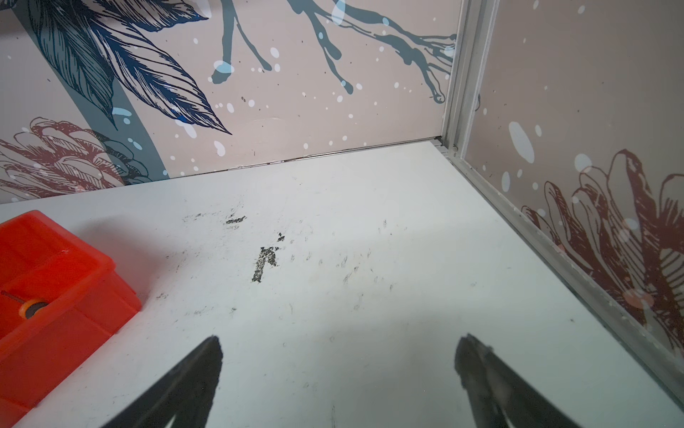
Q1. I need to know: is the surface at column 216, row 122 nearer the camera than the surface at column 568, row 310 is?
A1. No.

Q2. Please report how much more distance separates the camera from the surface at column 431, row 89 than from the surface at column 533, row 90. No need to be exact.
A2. 0.14 m.

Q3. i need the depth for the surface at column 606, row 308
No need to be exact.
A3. 0.24 m.

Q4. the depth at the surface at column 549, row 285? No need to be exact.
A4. 0.22 m.

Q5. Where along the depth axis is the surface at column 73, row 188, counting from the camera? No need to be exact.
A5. 0.46 m.

